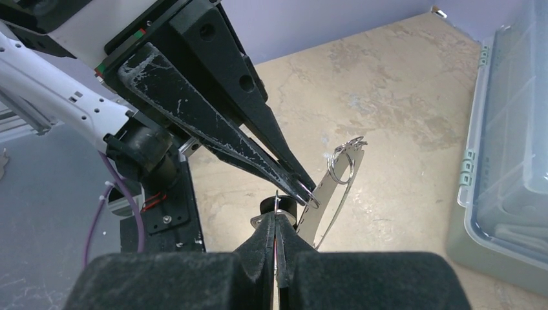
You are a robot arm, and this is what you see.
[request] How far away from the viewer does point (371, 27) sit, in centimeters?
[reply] 75.7 cm
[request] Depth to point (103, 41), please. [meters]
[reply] 0.126 m
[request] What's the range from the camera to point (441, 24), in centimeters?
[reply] 71.2 cm
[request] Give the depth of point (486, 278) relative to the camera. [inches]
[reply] 14.6 in
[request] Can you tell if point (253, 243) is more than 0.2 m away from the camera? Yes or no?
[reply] no
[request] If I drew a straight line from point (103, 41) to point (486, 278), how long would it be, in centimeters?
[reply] 48.2 cm
